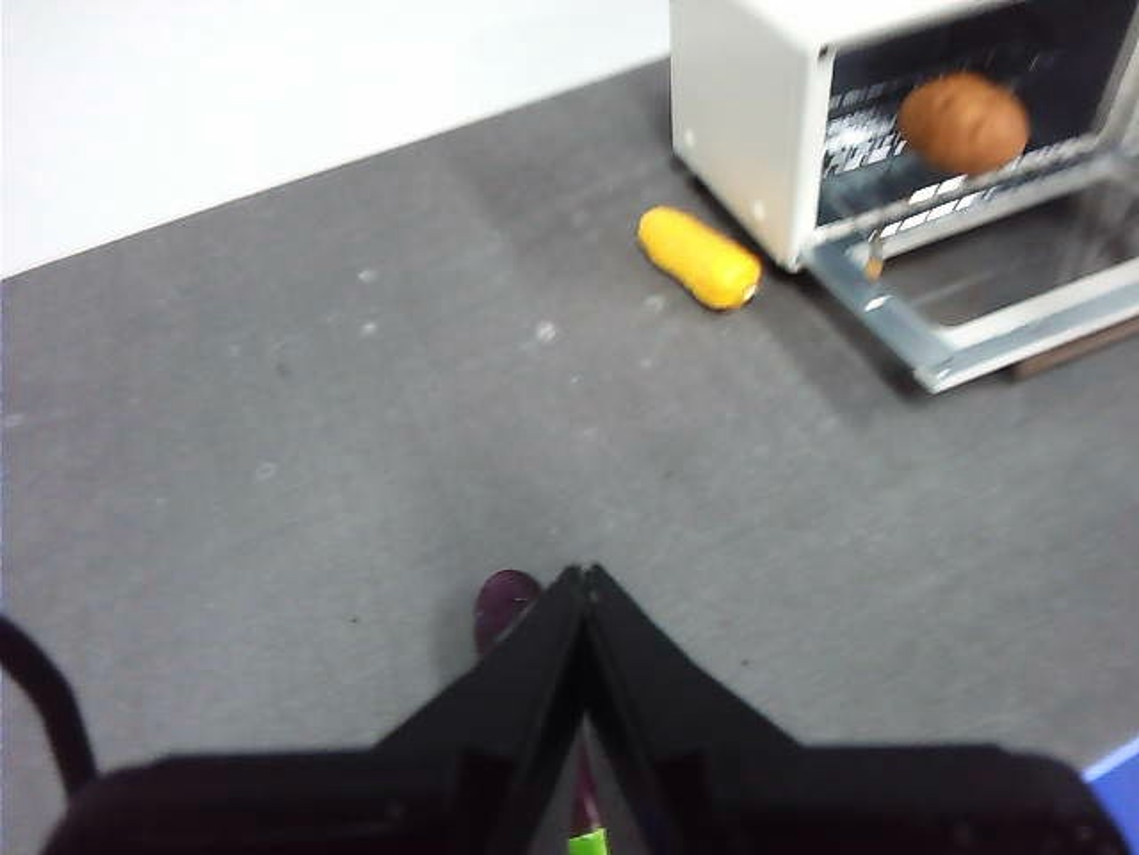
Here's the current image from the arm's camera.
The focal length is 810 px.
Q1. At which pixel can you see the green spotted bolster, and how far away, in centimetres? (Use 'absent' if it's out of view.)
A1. absent

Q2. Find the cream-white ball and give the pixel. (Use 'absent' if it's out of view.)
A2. absent

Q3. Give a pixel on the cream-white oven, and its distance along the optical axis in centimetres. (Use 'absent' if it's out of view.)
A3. (x=746, y=107), 57.7 centimeters

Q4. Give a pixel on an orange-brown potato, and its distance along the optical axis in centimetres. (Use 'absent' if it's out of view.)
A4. (x=963, y=123), 53.4 centimeters

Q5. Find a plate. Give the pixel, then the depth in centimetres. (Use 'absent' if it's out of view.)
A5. absent

